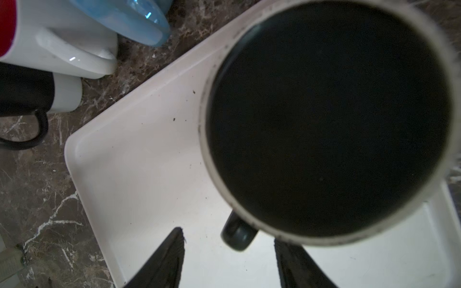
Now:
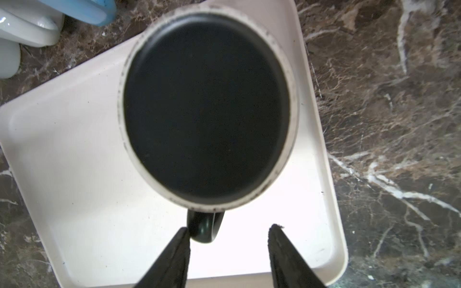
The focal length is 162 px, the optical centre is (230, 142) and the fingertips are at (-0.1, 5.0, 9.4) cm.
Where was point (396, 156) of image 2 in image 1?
out of view
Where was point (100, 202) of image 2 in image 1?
[156, 222]
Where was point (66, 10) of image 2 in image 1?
[131, 34]
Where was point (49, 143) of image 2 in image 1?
[108, 165]
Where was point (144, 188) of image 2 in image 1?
[202, 205]
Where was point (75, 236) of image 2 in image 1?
[134, 255]
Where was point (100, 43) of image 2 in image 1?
[150, 65]
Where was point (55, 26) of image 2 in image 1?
[112, 56]
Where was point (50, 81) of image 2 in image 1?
[108, 108]
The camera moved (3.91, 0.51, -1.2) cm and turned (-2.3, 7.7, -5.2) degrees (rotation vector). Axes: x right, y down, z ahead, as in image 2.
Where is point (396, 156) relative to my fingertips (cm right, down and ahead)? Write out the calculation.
Same point in image 1: out of view, so can't triangulate
Depth ~ 14.2 cm
Right of the camera ~ 14.7 cm
Down from the camera ~ 1.1 cm
From the fingertips = (right, down, depth) - fingertips = (14.7, 1.1, 14.2) - (-0.1, 5.0, 9.4) = (14.8, -3.9, 4.8) cm
Would closing now pinch that exact spot? no
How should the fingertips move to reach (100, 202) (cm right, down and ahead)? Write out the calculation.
Same point in image 1: (156, 222)
Lens distortion: small, but non-square pixels can throw off triangulation
Depth ~ 21.1 cm
Right of the camera ~ -17.1 cm
Down from the camera ~ 7.4 cm
From the fingertips = (right, down, depth) - fingertips = (-17.1, 7.4, 21.1) - (-0.1, 5.0, 9.4) = (-17.0, 2.4, 11.7) cm
Would closing now pinch that exact spot? no
